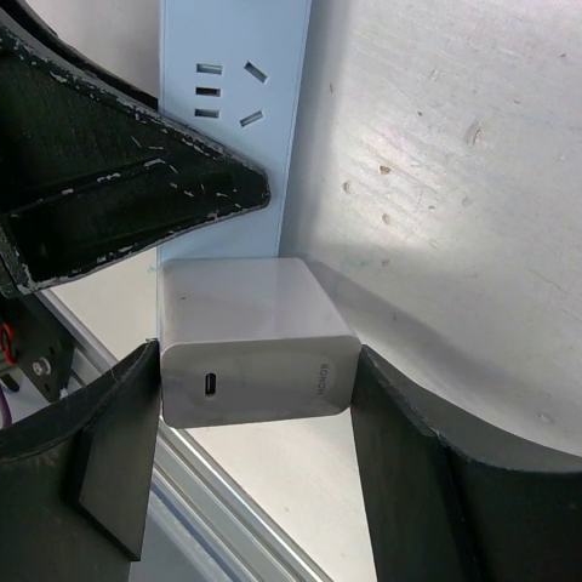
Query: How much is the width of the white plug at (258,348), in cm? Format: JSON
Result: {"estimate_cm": 5.3}
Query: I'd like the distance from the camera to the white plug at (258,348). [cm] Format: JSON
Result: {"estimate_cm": 12.7}
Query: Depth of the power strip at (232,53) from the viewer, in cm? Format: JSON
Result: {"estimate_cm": 14.6}
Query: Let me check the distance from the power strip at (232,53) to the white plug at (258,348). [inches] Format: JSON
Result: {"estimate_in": 3.6}
